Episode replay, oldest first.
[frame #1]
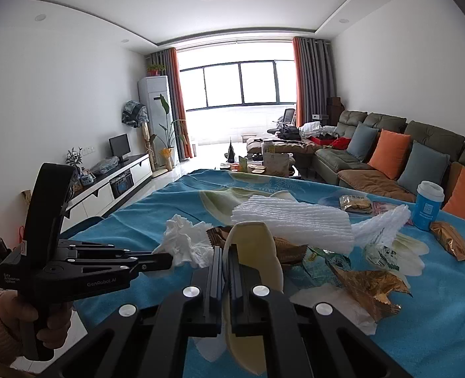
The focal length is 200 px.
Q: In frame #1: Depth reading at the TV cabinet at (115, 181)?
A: 2.09 metres.
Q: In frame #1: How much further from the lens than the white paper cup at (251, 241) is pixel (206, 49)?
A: 3.47 metres.
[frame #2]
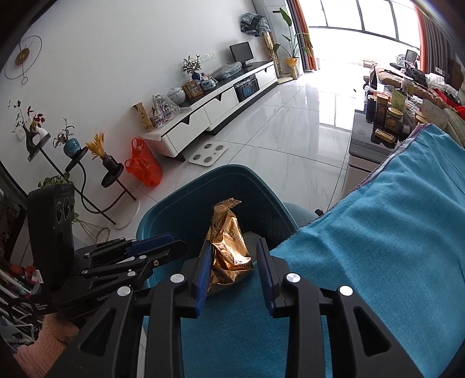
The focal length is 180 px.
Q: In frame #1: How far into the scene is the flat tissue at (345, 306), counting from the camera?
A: 0.13 metres.
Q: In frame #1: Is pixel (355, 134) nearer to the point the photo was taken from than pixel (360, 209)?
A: No.
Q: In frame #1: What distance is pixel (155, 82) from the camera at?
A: 3.11 metres.
